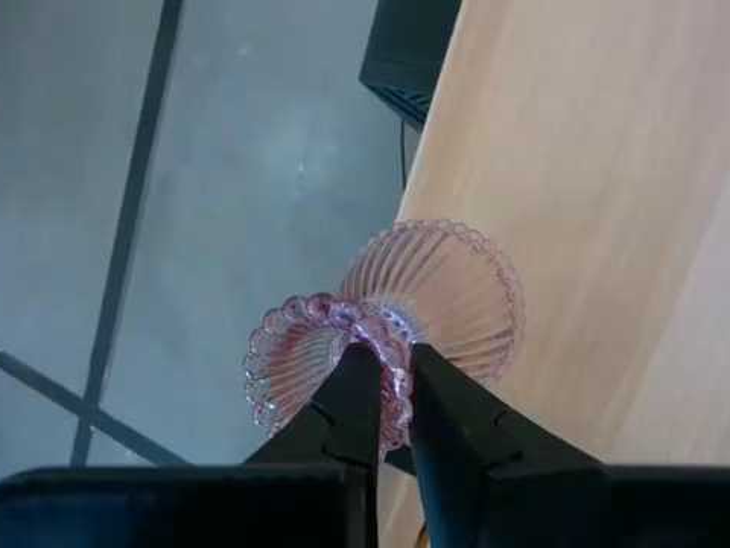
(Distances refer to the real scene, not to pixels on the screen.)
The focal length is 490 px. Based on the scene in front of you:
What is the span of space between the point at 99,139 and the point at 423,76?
4.335ft

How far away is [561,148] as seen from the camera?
0.204m

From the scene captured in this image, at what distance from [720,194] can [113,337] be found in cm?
172.2

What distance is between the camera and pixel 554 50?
203 millimetres

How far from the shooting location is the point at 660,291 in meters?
0.195

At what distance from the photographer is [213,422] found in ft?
4.832

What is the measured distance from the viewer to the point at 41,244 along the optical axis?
1.683 m

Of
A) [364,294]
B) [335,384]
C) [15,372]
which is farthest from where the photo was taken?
[15,372]

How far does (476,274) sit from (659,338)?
0.094 meters

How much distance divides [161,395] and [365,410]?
1.636 metres

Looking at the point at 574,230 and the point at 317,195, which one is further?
the point at 317,195

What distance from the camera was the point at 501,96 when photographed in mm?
211

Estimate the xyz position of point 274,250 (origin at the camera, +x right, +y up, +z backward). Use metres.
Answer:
(-0.253, 0.065, -1.365)

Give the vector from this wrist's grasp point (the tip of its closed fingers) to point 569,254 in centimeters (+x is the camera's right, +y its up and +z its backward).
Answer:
(7.8, 2.8, -9.5)

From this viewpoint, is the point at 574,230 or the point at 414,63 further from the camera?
the point at 414,63

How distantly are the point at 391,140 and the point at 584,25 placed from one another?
1060 millimetres

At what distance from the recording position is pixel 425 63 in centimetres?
65.8

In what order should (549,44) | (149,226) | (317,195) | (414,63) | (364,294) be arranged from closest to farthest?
(364,294), (549,44), (414,63), (317,195), (149,226)

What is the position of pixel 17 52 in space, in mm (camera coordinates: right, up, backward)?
(-1215, 774, -1668)

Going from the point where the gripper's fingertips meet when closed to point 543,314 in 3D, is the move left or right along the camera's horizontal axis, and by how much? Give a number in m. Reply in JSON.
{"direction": "right", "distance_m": 0.069}

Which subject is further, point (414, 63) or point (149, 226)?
point (149, 226)

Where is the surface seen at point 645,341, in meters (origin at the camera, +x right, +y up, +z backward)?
(0.111, -0.027, -0.197)

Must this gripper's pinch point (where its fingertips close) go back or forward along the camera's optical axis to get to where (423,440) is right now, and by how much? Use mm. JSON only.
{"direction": "back", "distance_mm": 25}

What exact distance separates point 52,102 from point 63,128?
0.331ft

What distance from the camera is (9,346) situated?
1.769 meters

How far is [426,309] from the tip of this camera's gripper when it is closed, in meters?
0.046

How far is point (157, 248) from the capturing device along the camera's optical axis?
1510mm
